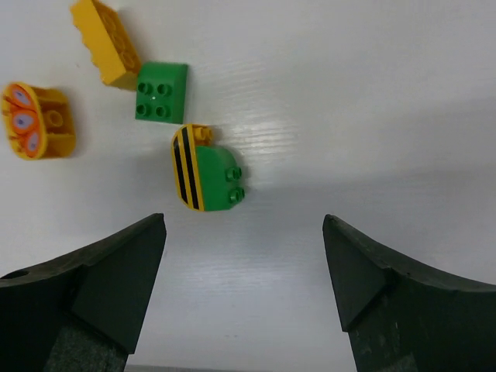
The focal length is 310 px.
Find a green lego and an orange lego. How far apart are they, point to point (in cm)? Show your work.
Green lego: pixel (160, 89), depth ≈ 22.5 cm
Orange lego: pixel (35, 112), depth ≈ 23.7 cm
Difference in the image plane ≈ 10.4 cm
Depth difference = 23.7 − 22.5 = 1.2 cm
Total distance = √(difference in the image plane² + depth difference²) = √(10.4² + 1.2²) = 10.5 cm
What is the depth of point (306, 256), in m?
0.236
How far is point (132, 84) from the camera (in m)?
0.237
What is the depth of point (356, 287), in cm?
10.0
